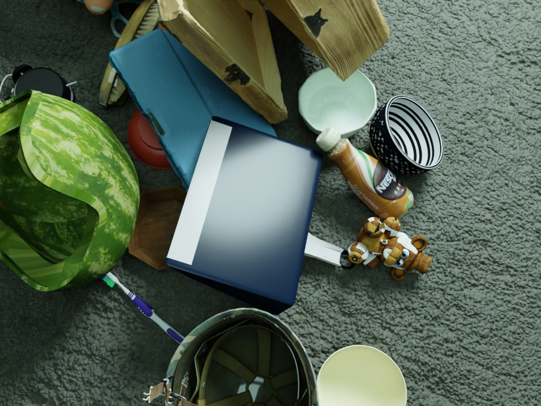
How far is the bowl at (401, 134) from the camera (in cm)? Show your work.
Edge pixels: (405, 95), (405, 174)
True span across the view ≈ 11.9 cm
Span in pixels = 174 - 95 = 79 px
Focal length ≈ 520 px
Depth = focal length * true span / span in pixels = 520 * 11.9 / 79 = 78.3 cm
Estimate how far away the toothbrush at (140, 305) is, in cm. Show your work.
Edge pixels: (105, 275), (182, 341)
True span across the view ≈ 15.0 cm
Span in pixels = sqrt((182 - 105)^2 + (341 - 275)^2) = 101 px
Depth = focal length * true span / span in pixels = 520 * 15.0 / 101 = 77.2 cm
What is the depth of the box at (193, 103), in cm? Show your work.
Edge pixels: (110, 51), (189, 185)
True span across the view ≈ 22.7 cm
Span in pixels = sqrt((189 - 110)^2 + (185 - 51)^2) = 156 px
Depth = focal length * true span / span in pixels = 520 * 22.7 / 156 = 75.7 cm
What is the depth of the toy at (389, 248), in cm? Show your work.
Edge pixels: (358, 234), (430, 263)
True span across the view ≈ 11.4 cm
Span in pixels = sqrt((430 - 358)^2 + (263 - 234)^2) = 78 px
Depth = focal length * true span / span in pixels = 520 * 11.4 / 78 = 76.0 cm
